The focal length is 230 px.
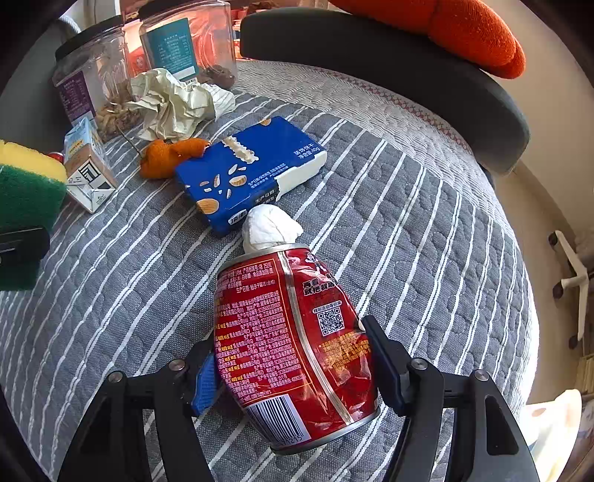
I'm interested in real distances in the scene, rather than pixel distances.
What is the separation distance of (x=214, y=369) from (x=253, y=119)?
19.8 cm

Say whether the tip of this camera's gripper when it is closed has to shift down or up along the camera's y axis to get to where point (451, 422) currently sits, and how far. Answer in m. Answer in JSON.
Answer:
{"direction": "down", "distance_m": 0.067}

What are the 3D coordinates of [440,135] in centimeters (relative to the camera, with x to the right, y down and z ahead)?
(16.9, -15.0, 20.5)

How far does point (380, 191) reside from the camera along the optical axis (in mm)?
155

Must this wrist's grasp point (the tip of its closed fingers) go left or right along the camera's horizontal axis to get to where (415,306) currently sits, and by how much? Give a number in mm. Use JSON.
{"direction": "right", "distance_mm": 70}

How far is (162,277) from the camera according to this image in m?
0.12

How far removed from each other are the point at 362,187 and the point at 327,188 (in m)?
0.03

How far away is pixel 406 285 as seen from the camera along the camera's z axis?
0.426 ft

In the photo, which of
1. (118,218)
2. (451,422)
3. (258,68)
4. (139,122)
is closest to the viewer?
(451,422)

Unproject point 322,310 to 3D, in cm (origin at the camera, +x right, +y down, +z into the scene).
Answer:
(0.9, 1.9, 8.5)

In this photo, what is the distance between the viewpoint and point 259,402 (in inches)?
2.70

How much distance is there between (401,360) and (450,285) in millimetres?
89

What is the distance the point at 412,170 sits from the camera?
0.16 meters

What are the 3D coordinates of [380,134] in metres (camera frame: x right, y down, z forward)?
(0.077, -0.117, 0.181)

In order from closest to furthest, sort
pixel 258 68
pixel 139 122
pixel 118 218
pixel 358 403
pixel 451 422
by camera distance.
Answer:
pixel 358 403 < pixel 451 422 < pixel 118 218 < pixel 139 122 < pixel 258 68

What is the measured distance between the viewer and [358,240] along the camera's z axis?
0.14 meters

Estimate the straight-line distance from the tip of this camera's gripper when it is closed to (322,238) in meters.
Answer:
0.05

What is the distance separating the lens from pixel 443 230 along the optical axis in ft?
0.48

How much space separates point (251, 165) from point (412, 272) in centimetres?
12.0

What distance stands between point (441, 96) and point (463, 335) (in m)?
0.29

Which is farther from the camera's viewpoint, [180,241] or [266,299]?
[180,241]

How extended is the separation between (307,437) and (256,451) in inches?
2.02

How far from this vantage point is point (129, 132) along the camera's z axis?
0.581 feet

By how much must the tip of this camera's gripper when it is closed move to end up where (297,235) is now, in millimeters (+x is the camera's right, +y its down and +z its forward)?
(-1, -51, 5)

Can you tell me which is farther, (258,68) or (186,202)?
(258,68)

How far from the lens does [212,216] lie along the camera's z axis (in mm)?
115
